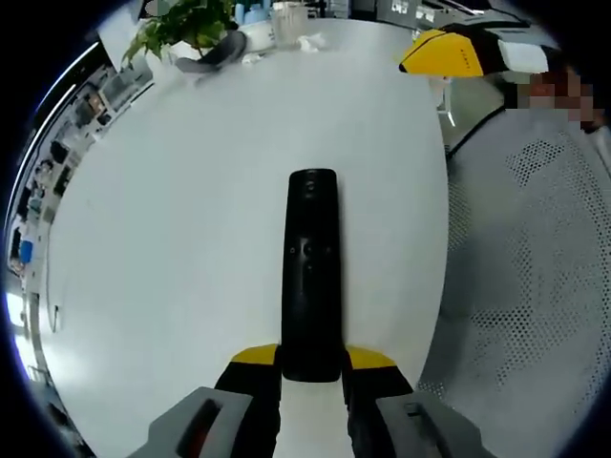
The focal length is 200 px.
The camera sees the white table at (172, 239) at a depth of 6.0 inches.
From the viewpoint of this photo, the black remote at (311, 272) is 4.5 inches away.
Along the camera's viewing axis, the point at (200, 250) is 5.8 inches out.
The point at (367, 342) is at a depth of 4.8 inches.
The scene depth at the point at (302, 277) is 4.5 inches.
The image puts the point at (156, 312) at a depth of 5.2 inches.
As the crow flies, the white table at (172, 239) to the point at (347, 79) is 12.3 inches.
